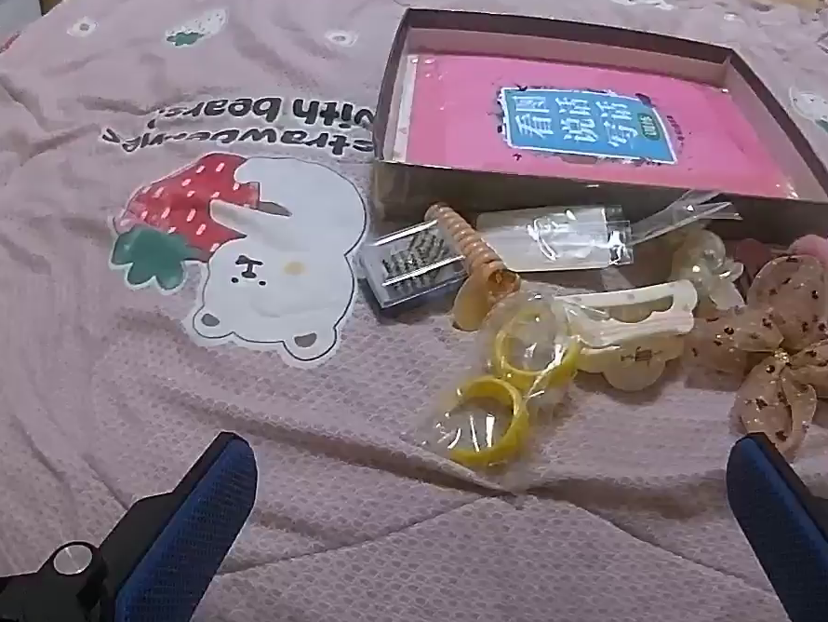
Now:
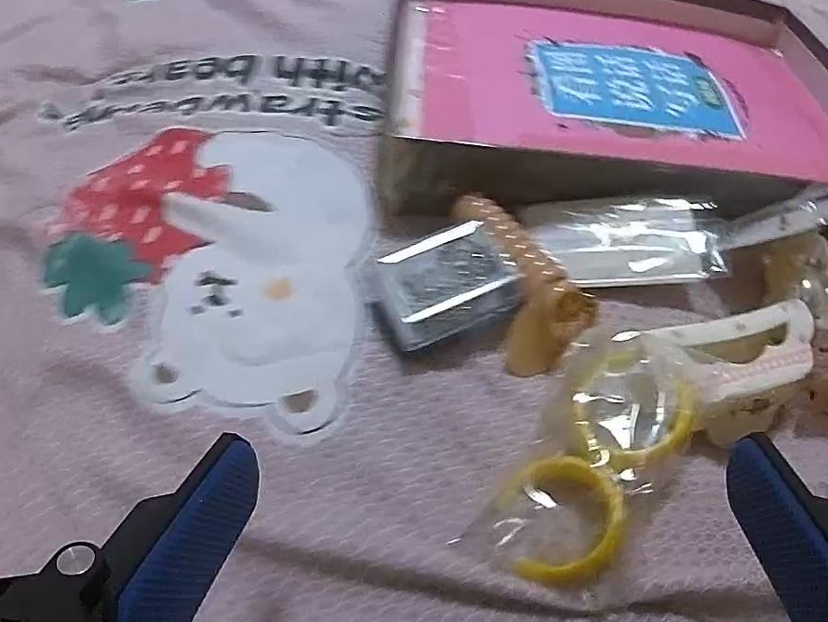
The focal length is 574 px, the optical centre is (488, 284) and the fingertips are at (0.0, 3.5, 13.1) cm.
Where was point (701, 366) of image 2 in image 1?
[593, 321]
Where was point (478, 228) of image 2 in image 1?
[437, 225]
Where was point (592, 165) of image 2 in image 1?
[535, 183]
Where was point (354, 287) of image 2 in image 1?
[350, 267]
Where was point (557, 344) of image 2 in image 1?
[489, 305]
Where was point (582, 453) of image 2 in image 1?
[495, 374]
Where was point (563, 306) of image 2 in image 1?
[494, 279]
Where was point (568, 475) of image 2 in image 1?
[487, 389]
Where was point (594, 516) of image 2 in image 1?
[504, 419]
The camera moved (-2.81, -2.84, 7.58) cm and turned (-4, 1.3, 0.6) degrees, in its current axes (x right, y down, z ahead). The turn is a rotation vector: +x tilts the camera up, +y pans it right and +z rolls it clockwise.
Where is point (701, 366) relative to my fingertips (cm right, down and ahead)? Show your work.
Match in image 1: (593, 321)
Lens distortion: too large to triangulate
Depth: about 17.8 cm
Right of the camera: about 7.0 cm
Down from the camera: about 2.7 cm
Offset = (right, down, depth) - fingertips = (7.0, 2.7, 17.8) - (0.0, 3.5, 13.1) = (7.0, -0.8, 4.7) cm
Would closing now pinch that exact spot? no
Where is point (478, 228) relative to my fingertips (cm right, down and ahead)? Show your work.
Match in image 1: (437, 225)
Lens distortion: small
Corrected for the turn = (437, 225) rotated by (4, -1.3, -0.6) degrees = (422, 185)
Parallax in x = 422 - 478 = -56 px
Pixels from centre = 422 - 488 = -66 px
Depth = (focal length * move right - pixels from centre * move ahead) / parallax = (574 * (-2.81) - (-66) * 7.58) / (-56) = (-1612.94 - (-500.28)) / (-56) = -1112.66 / (-56) = 19.9 cm
Right of the camera = (x - centre x) * depth / focal length = (478 - 488) * 19.9 / 574 = -0.3 cm
Down from the camera = (y - centre y) * depth / focal length = (228 - 284) * 19.9 / 574 = -1.9 cm
Offset = (right, down, depth) - fingertips = (-0.3, -1.9, 19.9) - (0.0, 3.5, 13.1) = (-0.3, -5.4, 6.8) cm
Would closing now pinch that exact spot? no
